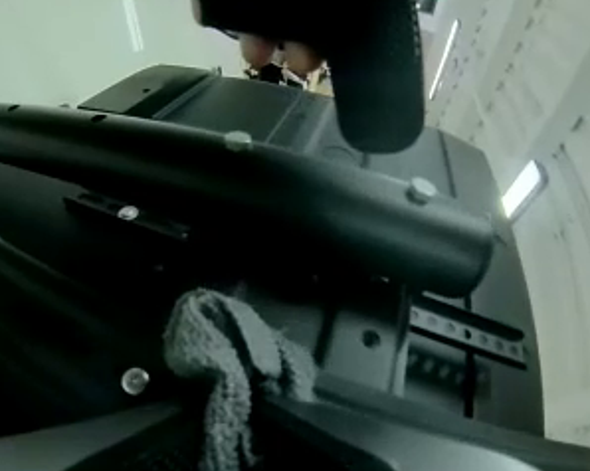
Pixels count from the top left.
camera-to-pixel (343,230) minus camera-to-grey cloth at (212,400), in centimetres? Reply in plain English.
It's 5.2 centimetres farther away.
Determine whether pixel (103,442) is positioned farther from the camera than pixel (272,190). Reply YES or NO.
NO.
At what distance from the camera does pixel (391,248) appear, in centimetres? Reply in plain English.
It's about 13.7 centimetres away.
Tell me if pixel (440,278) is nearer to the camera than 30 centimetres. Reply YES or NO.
YES.
